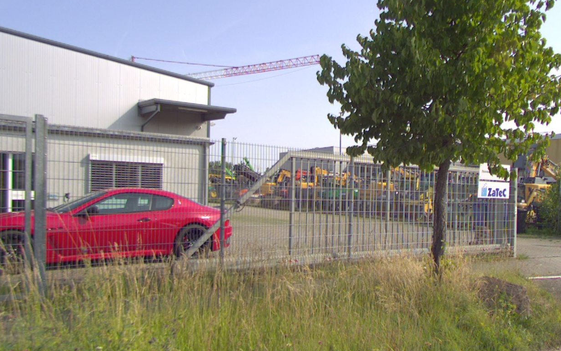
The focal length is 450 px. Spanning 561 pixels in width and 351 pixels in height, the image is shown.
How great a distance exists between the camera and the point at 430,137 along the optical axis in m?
5.24

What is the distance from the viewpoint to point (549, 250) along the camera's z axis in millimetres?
12272

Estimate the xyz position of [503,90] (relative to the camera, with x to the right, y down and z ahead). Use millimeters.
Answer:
(2244, -818, 4433)

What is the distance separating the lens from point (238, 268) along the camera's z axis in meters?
7.11

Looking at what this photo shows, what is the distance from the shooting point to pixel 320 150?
763 cm

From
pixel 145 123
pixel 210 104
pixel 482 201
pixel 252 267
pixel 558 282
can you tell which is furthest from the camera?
pixel 145 123

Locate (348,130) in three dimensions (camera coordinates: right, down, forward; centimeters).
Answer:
(90, -57, 598)

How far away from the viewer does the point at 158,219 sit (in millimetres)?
8441

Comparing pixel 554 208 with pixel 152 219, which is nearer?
pixel 152 219

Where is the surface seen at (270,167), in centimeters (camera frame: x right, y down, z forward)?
(-15, -11, 707)

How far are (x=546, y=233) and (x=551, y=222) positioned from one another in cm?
77

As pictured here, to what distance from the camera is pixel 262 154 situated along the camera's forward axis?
7.11 meters

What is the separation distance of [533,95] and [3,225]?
6.00 metres

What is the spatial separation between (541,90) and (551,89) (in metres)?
0.13

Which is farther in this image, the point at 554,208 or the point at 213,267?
the point at 554,208

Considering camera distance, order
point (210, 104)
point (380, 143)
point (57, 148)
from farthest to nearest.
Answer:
point (210, 104)
point (57, 148)
point (380, 143)

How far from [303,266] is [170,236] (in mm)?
2575

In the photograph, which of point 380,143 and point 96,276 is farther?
point 96,276

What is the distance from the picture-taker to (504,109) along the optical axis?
5151 millimetres

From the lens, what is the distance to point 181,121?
2821cm

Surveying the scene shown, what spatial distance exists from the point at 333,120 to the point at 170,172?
10638 millimetres

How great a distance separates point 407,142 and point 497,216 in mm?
6509

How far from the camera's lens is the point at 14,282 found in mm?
5728
